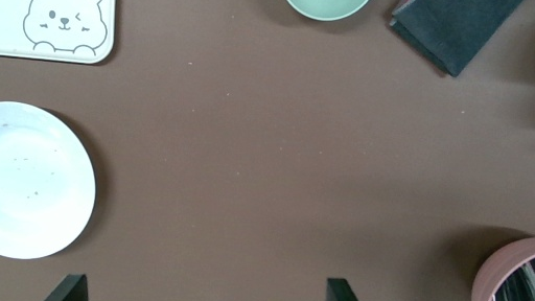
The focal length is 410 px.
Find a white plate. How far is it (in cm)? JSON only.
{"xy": [15, 169], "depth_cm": 58.3}
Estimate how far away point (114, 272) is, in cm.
60.8
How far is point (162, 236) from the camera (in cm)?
59.5
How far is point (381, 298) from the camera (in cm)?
59.3
